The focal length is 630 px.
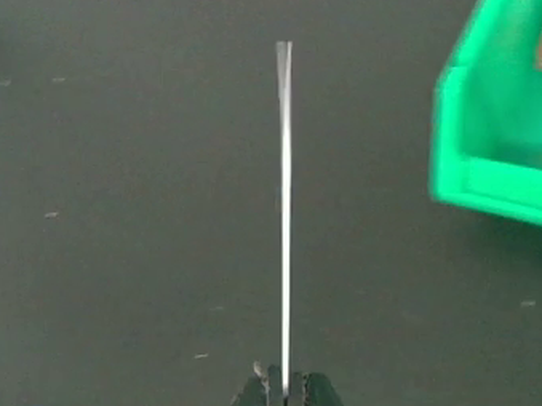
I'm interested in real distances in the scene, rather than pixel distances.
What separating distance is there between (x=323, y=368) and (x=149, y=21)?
393 millimetres

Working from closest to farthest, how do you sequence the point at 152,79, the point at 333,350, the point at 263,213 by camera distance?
the point at 333,350
the point at 263,213
the point at 152,79

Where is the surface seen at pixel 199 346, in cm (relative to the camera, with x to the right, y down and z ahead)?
(-4.7, 9.3, 40.8)

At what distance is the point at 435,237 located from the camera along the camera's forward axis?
373mm

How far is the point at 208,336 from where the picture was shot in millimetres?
408

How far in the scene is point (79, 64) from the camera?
623 mm

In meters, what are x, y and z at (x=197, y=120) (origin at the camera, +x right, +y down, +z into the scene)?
(-0.060, -0.067, 0.510)

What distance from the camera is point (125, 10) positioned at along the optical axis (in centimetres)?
63.3

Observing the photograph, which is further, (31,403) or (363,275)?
(31,403)

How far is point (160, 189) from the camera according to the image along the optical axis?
489mm

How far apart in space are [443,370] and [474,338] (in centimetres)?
2.4

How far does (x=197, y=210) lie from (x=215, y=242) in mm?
34

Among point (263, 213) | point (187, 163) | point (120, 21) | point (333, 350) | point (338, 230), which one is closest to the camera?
point (333, 350)

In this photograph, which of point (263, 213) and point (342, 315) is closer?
point (342, 315)

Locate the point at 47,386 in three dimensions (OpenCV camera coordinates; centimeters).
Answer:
(-16.0, 13.0, 44.6)

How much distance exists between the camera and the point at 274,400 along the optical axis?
0.087m

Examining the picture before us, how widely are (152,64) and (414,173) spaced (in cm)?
28.5

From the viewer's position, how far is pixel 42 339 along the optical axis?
46.9cm

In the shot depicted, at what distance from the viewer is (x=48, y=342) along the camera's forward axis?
0.464 m

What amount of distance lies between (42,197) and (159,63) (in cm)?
15.9

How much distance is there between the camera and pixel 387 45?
0.460 meters

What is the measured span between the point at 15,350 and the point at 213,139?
221mm

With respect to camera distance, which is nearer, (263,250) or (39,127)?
(263,250)
